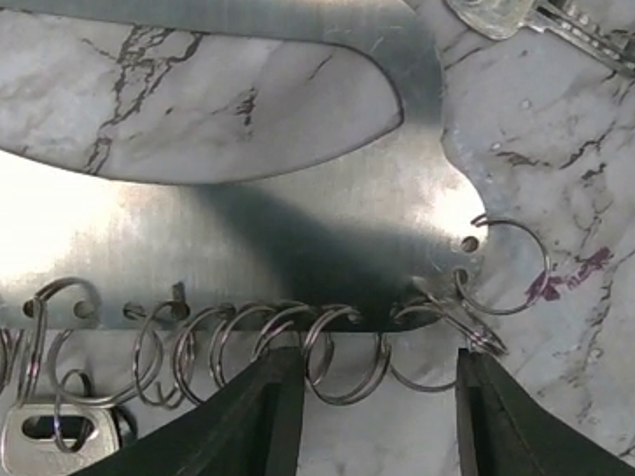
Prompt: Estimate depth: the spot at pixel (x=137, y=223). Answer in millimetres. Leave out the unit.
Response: 156

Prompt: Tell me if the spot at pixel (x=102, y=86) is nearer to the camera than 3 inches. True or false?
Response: False.

